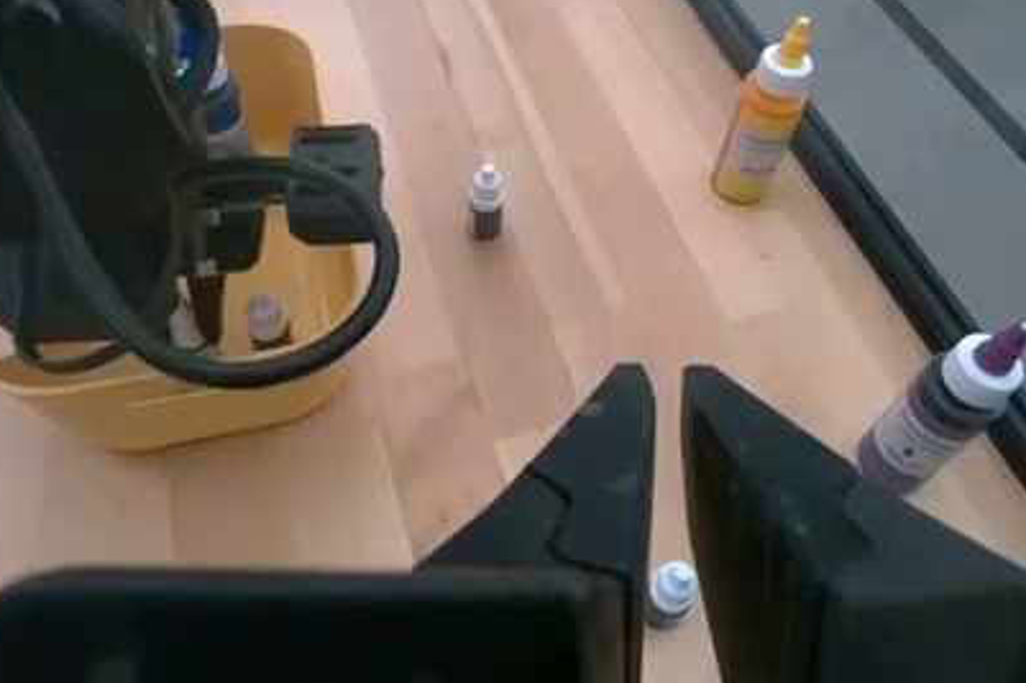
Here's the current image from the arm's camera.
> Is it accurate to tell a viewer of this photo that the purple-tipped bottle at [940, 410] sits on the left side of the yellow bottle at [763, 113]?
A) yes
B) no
B) no
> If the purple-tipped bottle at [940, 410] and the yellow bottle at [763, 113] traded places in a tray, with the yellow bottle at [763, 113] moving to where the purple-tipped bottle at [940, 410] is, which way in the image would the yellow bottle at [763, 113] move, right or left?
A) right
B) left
A) right
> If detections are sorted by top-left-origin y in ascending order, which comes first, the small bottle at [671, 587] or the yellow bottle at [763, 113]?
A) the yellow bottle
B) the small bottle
A) the yellow bottle
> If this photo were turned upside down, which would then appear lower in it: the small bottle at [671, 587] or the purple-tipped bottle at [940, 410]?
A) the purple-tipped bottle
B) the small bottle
A) the purple-tipped bottle
